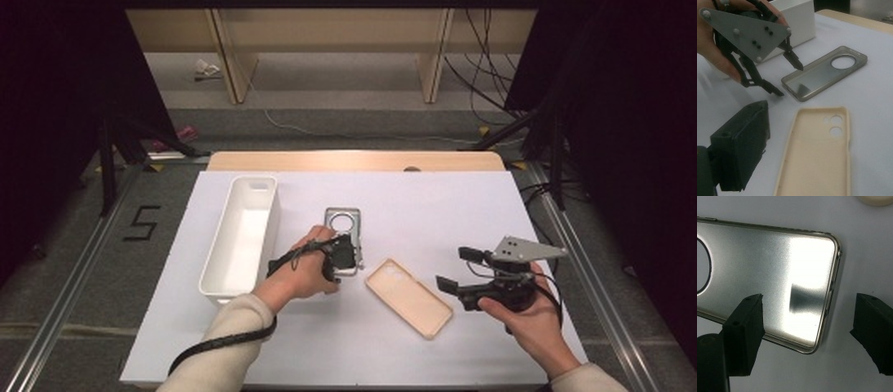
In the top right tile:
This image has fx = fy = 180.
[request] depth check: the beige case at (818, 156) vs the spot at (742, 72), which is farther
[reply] The spot at (742, 72)
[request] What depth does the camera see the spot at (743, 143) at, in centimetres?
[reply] Approx. 7.2 cm
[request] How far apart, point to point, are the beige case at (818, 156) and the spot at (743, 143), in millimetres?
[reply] Approx. 169 mm
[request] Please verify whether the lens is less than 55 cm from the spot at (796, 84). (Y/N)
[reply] Y
